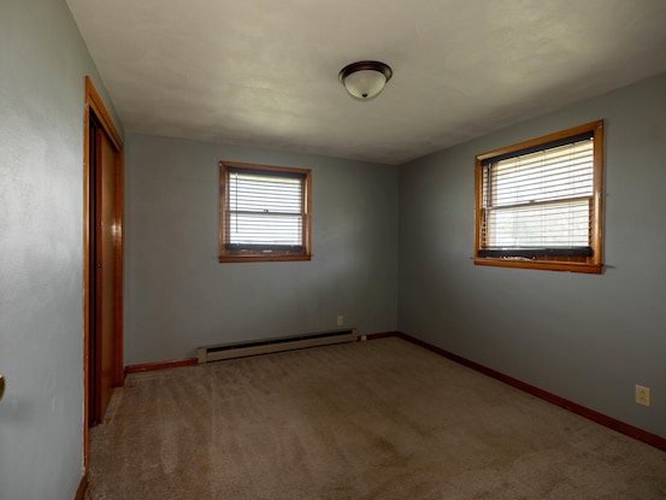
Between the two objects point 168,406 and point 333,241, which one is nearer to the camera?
point 168,406

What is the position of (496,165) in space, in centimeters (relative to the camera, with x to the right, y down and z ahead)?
(165, -85, 353)

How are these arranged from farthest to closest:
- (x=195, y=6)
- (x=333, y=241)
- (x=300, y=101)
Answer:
(x=333, y=241) → (x=300, y=101) → (x=195, y=6)

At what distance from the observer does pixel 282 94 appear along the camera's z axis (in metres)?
2.61

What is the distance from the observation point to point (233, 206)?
3.98 meters

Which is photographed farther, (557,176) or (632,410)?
(557,176)

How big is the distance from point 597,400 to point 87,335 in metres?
3.51

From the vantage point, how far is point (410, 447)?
2.26m

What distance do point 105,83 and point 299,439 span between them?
2.81m

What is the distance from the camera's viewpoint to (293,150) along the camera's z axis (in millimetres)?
4153

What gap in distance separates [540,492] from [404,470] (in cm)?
71

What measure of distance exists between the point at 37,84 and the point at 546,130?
344 cm

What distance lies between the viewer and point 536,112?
9.80 ft

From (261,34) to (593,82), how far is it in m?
2.25

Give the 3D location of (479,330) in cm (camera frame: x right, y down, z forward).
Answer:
(153, 84, 364)

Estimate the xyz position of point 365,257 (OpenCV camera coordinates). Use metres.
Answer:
(0.44, 0.10, 4.76)

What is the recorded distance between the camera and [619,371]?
99.9 inches

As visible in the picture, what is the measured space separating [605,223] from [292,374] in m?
2.96

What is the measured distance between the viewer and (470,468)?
206 cm

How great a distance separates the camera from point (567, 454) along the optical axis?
2.20 metres

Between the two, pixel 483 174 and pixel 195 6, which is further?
pixel 483 174

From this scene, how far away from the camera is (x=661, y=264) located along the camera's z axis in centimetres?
232

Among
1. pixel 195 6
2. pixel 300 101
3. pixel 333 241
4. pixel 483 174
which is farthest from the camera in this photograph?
pixel 333 241
